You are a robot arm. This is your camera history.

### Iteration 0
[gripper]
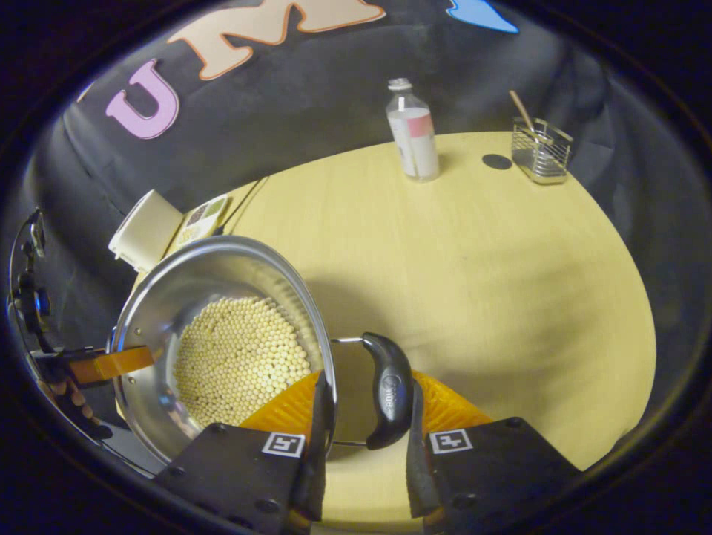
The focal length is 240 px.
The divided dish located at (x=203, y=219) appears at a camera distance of 49.7 cm.
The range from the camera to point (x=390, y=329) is 24.3 cm.

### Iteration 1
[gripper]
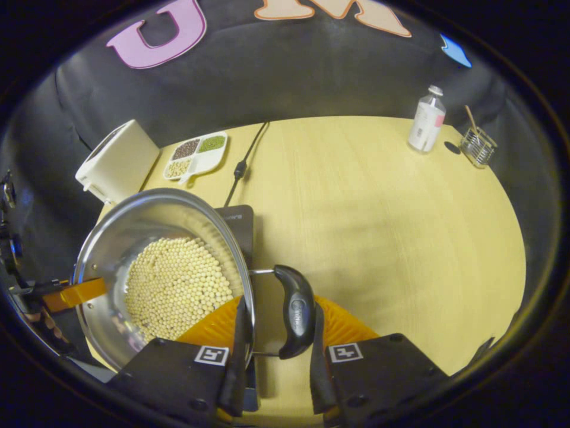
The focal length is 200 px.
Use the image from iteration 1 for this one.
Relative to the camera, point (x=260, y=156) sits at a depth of 37.9 cm.
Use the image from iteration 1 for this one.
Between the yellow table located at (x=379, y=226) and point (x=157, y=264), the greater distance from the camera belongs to the yellow table located at (x=379, y=226).
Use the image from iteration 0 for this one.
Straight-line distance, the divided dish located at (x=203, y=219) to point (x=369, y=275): 47.4 cm.
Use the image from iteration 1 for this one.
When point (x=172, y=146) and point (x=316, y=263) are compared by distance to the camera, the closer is point (x=316, y=263).
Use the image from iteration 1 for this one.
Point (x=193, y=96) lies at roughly 34.5 cm from the camera.
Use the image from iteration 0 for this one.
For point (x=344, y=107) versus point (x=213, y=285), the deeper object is point (x=344, y=107).
